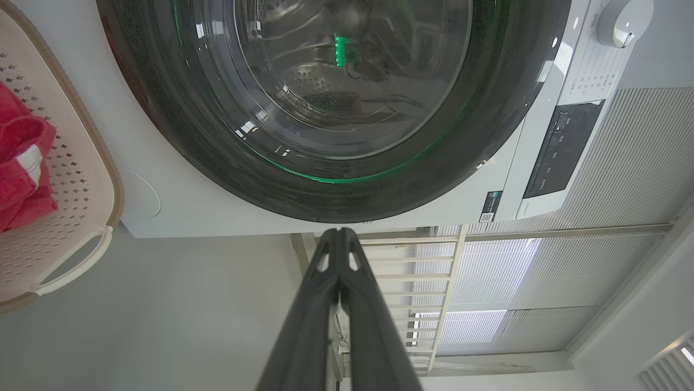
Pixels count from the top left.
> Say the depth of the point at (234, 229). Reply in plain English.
About 44.5 cm from the camera.
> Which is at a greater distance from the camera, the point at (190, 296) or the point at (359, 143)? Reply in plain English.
My answer is the point at (190, 296).
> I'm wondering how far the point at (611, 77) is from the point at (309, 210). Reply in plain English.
Best guess: 41.3 cm.
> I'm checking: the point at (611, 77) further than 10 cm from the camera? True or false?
True.
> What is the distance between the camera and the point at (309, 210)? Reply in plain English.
That's 39.6 cm.
